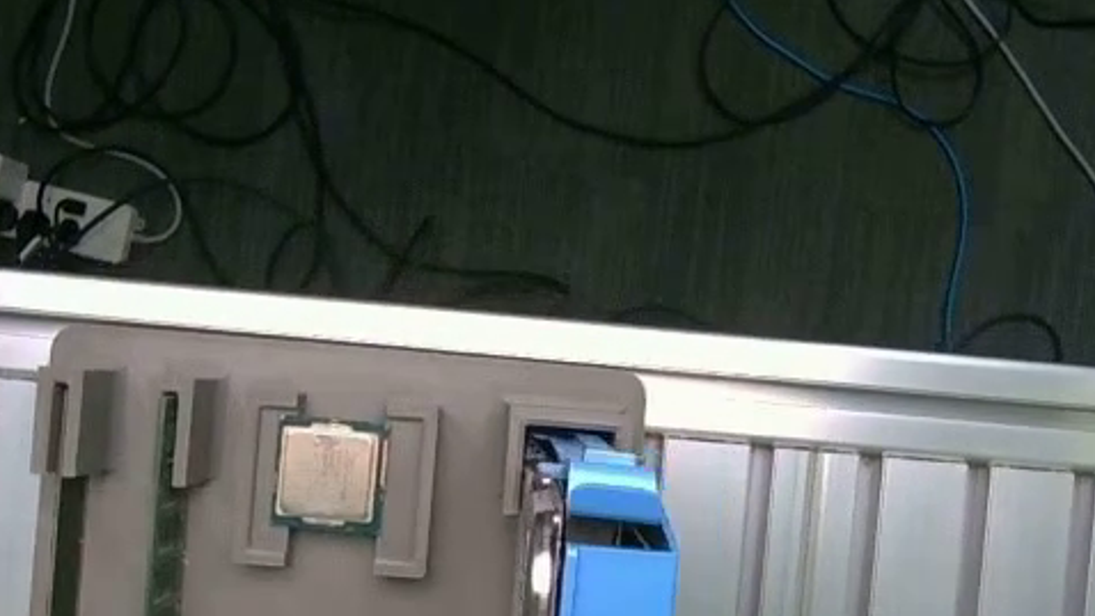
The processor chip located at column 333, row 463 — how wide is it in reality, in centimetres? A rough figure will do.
Something like 3 centimetres.
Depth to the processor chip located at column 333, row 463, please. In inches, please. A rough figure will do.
That's 12 inches.
